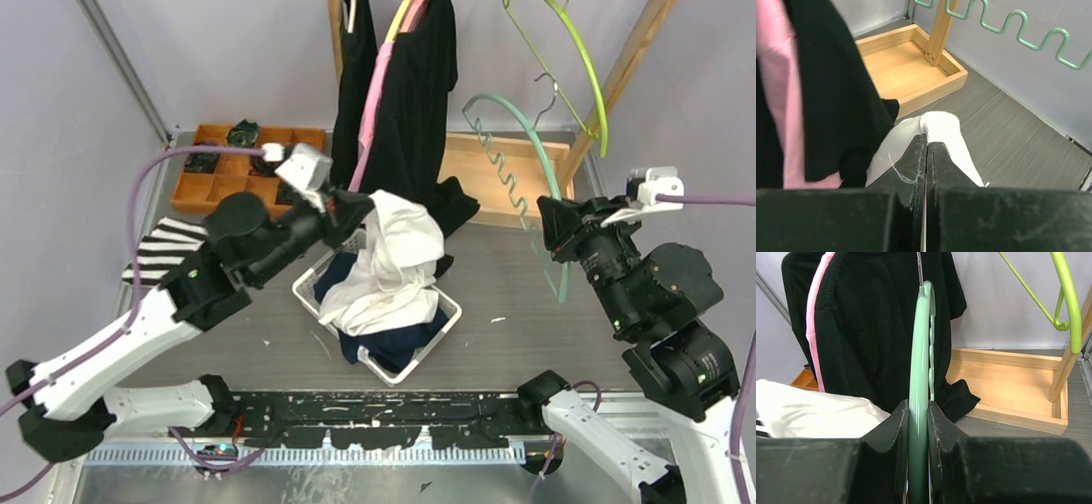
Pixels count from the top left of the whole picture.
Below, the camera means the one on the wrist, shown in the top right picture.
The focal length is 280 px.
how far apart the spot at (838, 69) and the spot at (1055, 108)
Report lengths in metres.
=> Straight line: 0.706 metres.
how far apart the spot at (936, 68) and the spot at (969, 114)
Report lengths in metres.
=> Straight line: 0.171 metres.
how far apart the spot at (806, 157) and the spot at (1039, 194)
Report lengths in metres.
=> Straight line: 0.242 metres.
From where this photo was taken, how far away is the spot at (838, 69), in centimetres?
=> I'd say 22.7 centimetres.
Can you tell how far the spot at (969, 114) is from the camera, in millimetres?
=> I'd say 715 millimetres.
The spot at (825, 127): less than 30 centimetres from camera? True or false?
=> true
